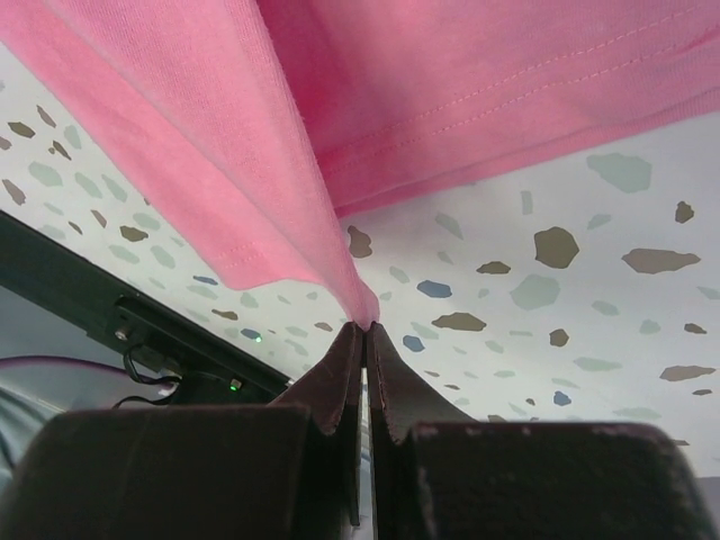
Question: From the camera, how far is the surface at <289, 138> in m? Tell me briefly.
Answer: Approximately 0.145 meters.

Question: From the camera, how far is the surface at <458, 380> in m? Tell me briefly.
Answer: Approximately 0.260 meters.

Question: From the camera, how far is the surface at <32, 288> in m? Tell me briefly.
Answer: Approximately 0.330 meters.

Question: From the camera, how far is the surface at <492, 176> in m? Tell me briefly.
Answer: Approximately 0.149 meters.

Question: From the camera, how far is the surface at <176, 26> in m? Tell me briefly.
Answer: Approximately 0.131 meters.

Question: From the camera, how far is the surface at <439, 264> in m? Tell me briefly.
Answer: Approximately 0.190 meters.

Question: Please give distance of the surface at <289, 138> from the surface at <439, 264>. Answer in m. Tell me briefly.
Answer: My estimate is 0.082 meters.

